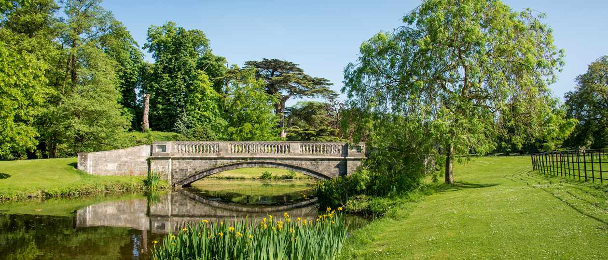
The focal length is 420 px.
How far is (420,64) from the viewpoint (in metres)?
16.0

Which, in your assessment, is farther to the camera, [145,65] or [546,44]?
[145,65]

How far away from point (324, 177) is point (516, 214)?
46.1 ft

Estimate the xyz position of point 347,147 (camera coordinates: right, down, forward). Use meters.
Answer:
(2.32, 0.94, 22.55)

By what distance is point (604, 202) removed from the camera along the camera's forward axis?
29.7 feet

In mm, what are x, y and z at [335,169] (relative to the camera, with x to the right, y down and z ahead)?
(1686, 2124, 22656)

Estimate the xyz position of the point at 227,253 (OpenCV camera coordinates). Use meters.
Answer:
(-1.29, 2.10, 7.17)

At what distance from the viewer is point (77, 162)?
909 inches

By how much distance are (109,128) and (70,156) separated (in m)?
6.98

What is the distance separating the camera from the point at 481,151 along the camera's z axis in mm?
14570

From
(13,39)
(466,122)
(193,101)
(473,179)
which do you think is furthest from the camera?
(193,101)

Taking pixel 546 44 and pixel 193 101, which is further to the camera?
pixel 193 101

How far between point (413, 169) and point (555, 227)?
8.56m

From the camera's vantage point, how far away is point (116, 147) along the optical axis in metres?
28.3

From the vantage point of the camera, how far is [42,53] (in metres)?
25.0

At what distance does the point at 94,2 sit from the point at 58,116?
30.0 ft

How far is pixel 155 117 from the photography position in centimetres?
4209

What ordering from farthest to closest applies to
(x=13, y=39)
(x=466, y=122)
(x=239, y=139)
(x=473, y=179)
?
(x=239, y=139), (x=13, y=39), (x=473, y=179), (x=466, y=122)

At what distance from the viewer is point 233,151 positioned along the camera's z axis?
23672 millimetres

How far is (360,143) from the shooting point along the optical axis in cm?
2198

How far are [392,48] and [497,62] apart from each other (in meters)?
3.85

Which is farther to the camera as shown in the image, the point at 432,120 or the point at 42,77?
the point at 42,77

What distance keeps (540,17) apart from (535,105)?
3661mm
